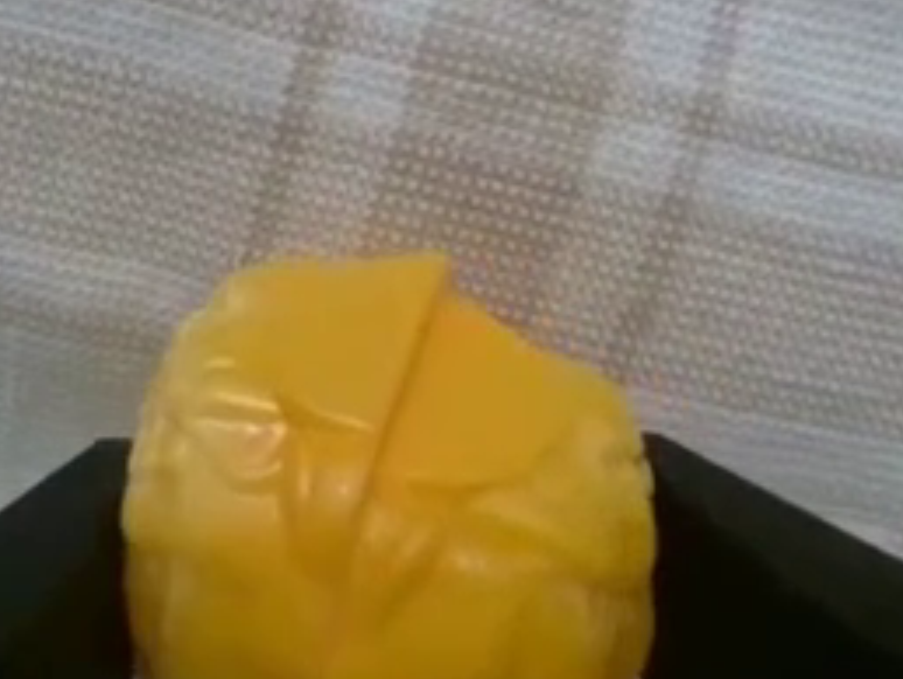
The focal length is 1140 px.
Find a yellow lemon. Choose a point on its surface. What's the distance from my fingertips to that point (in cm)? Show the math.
Where the fingertips would meet: at (396, 486), depth ≈ 10.9 cm
Yellow lemon: at (390, 558), depth ≈ 8.0 cm
Forward = object depth − fingertip depth = 8.0 − 10.9 = -2.9 cm
Right of the fingertips ≈ -0.3 cm
Down from the fingertips ≈ 0.0 cm
Total distance = √(forward² + right² + down²) = √((-2.9)² + (-0.3)² + 0.0²) = 2.9 cm
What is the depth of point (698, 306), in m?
0.116
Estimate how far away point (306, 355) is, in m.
0.089
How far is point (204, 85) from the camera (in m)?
0.112
